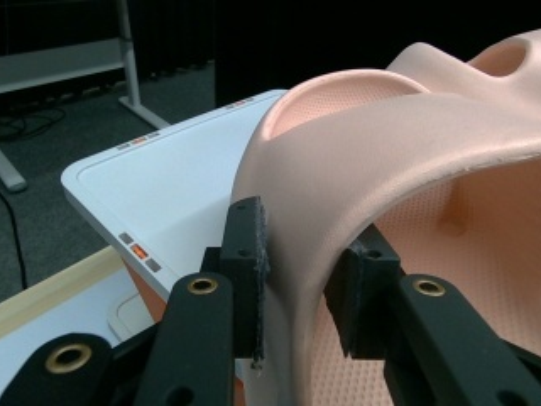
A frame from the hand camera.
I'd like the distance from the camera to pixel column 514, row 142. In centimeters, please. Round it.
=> 8 cm
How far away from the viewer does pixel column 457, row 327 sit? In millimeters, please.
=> 59 mm
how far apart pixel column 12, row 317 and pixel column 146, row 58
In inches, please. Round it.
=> 90 in
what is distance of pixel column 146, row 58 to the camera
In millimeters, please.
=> 2325 mm
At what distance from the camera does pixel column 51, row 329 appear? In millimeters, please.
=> 334 mm
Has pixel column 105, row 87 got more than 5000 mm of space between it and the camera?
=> No
